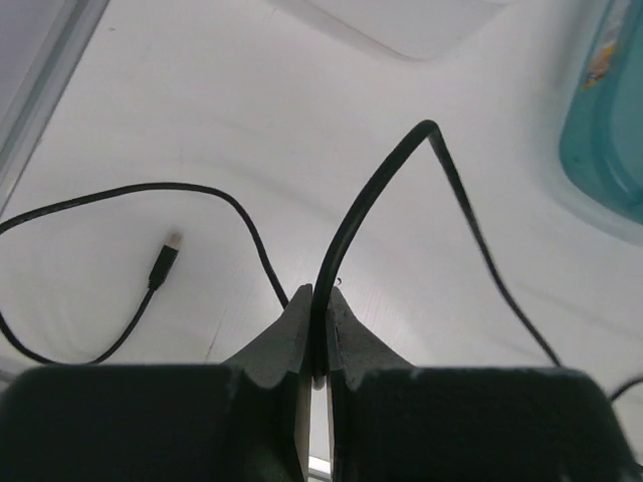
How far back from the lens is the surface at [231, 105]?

about 14.8 inches

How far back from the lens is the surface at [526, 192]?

about 17.0 inches

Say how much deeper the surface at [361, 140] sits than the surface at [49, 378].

about 14.4 inches

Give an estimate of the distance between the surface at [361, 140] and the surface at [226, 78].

about 5.7 inches

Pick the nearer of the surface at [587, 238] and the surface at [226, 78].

the surface at [226, 78]

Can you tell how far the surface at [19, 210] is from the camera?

about 13.3 inches

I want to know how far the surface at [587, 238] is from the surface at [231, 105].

about 16.3 inches

